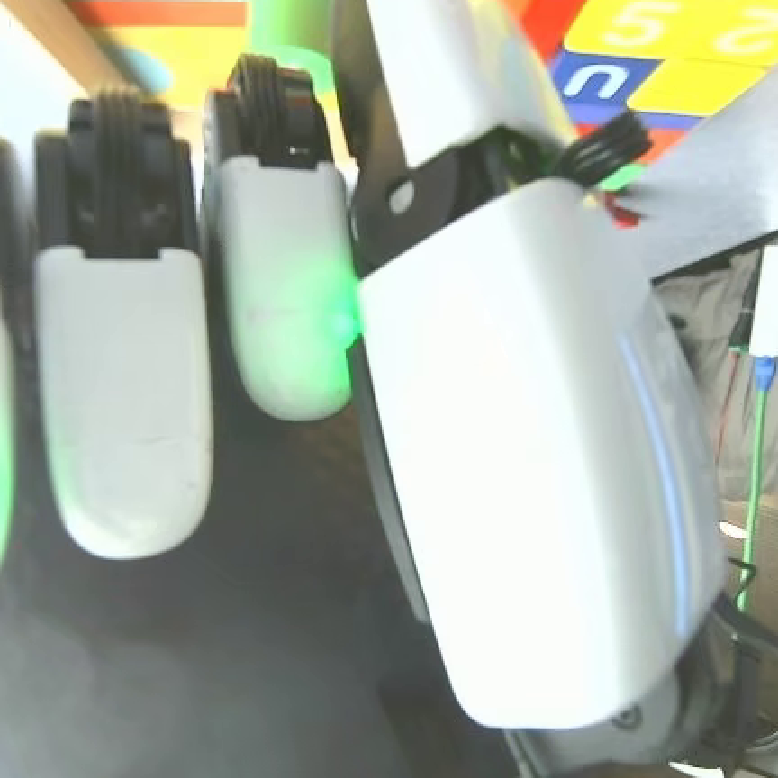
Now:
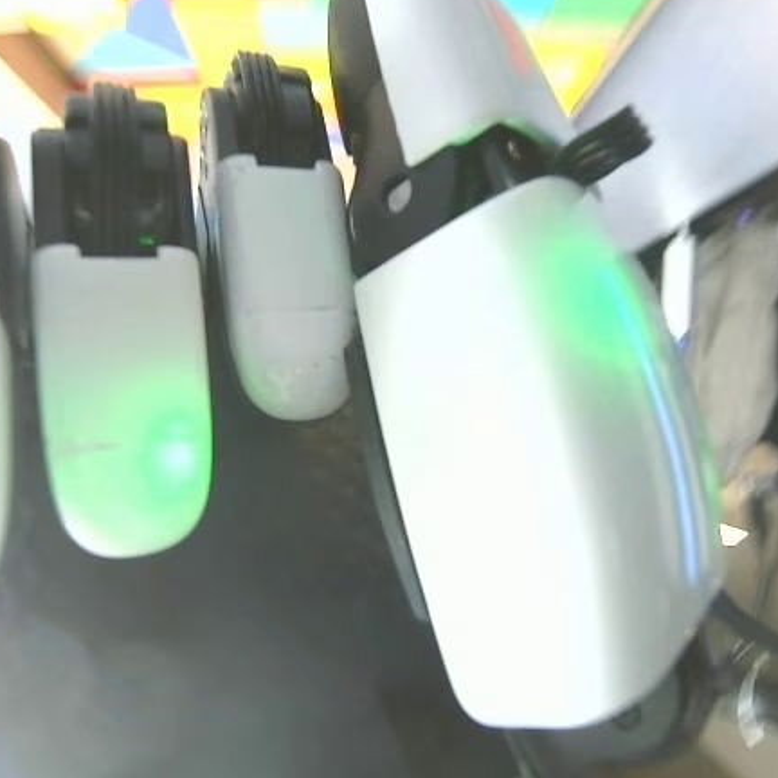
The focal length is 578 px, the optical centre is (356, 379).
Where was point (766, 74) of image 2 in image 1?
out of view
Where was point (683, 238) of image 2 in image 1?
out of view
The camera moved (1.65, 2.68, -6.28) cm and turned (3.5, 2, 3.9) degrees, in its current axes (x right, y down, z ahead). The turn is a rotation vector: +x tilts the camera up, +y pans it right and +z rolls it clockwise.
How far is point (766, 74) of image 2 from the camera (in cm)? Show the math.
Same point in image 1: out of view, so can't triangulate
Estimated depth ≈ 28.2 cm
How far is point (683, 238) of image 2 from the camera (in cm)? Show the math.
Same point in image 1: out of view, so can't triangulate
Estimated depth ≈ 54.4 cm
